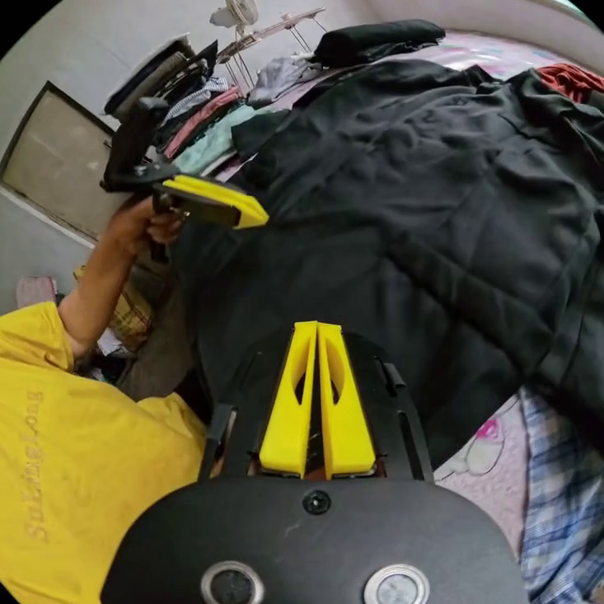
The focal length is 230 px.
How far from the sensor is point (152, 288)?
2.259 meters

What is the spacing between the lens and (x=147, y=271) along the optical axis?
7.329 ft

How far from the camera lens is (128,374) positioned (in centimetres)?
207.6

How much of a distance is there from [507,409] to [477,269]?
0.121 m

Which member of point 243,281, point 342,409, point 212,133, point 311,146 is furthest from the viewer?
point 212,133

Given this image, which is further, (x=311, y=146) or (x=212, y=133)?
(x=212, y=133)

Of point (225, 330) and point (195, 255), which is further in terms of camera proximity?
point (195, 255)

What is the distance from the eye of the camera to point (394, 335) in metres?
0.185

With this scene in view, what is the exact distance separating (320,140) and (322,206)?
20.2 centimetres

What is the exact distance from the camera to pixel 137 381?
1938 millimetres

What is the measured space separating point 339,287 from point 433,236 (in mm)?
110

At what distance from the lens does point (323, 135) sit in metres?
0.389

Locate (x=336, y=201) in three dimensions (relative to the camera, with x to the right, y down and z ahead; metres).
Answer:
(0.044, -0.131, 0.286)

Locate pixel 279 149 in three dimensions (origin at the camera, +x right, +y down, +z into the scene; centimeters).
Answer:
(-4.7, -31.8, 42.9)

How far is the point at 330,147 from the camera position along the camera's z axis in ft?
1.184

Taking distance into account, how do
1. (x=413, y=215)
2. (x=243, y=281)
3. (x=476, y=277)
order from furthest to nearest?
(x=243, y=281) > (x=413, y=215) > (x=476, y=277)

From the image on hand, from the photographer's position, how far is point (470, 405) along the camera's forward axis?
0.132m

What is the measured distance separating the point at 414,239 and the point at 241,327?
8.35 inches

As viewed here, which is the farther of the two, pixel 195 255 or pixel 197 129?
pixel 197 129

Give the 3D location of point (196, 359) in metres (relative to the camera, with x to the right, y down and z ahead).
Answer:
(-0.138, 0.073, 0.278)

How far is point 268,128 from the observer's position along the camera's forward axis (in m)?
0.540

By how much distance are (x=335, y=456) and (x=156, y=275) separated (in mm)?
2797

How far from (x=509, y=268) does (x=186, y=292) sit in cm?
42.4
